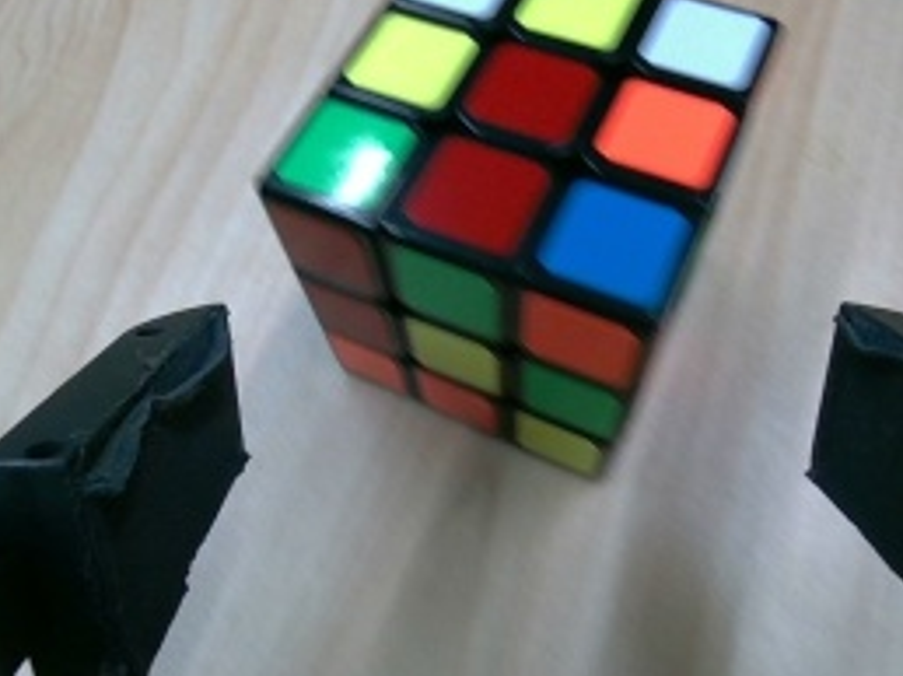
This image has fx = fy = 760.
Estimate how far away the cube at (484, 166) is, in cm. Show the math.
Actual size ≈ 5.3 cm
Opposite edges: (322, 98), (693, 254)
Apparent size = √((693 - 322)² + (254 - 98)²) = 402 px
Depth = focal length · actual size / apparent size = 760 · 5.3 / 402 = 10.0 cm
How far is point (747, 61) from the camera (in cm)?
10.2
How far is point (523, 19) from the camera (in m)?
0.11
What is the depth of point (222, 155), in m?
0.18
